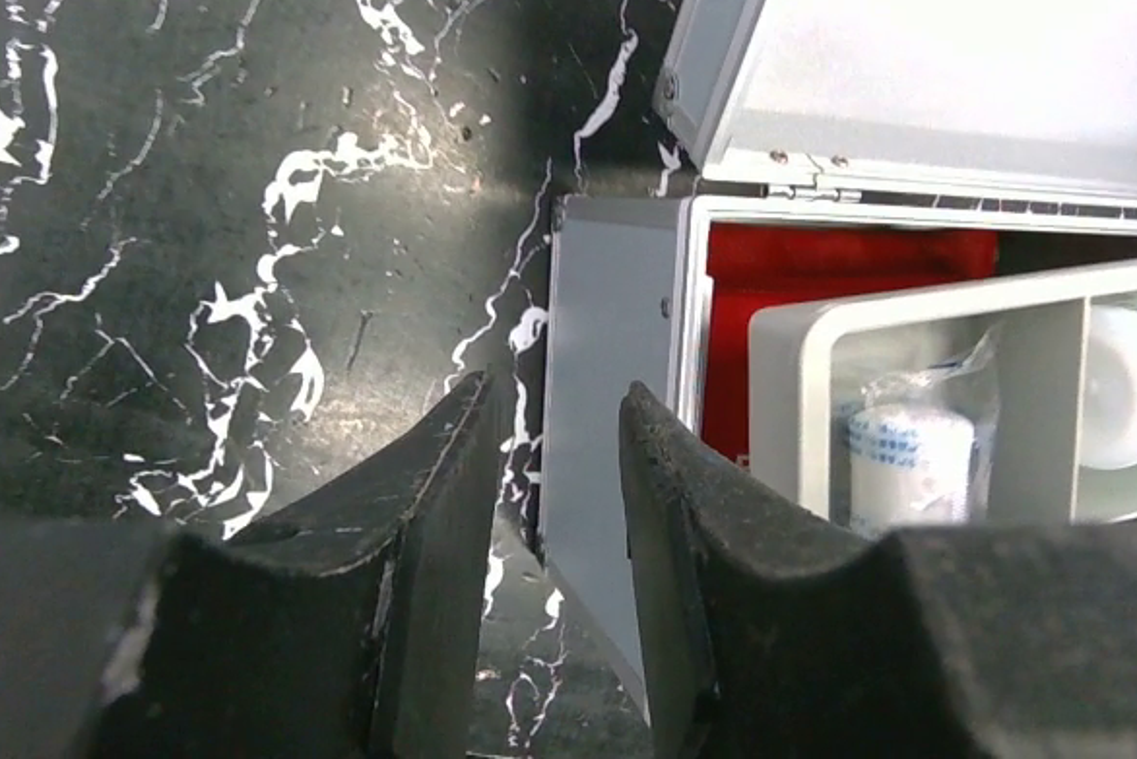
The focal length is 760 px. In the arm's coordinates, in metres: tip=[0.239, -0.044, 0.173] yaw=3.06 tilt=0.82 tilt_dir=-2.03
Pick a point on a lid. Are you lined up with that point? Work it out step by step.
Lid: pixel (926, 26)
Where the gripper would land if it went straight down: (415, 299)
Error right in the picture ≈ 0.145 m
Error up in the picture ≈ 0.093 m
Picture right, in the arm's axes = (cos(yaw), sin(yaw)) = (cos(3.06), sin(3.06)) = (-0.997, 0.082)
Picture up, in the arm's axes = (-sin(yaw), cos(yaw)) = (-0.082, -0.997)
Move = error right · picture right + error up · picture up = 0.145 · (-0.997, 0.082) + 0.093 · (-0.082, -0.997) = (-0.152, -0.081) m
Goal = tip + move = (0.239, -0.044) + (-0.152, -0.081) = (0.087, -0.125) m
Length of the move = √((-0.152)² + (-0.081)²) = 0.172 m
Lined up (within 0.02 m)? 0.172 ≥ 0.02, so no
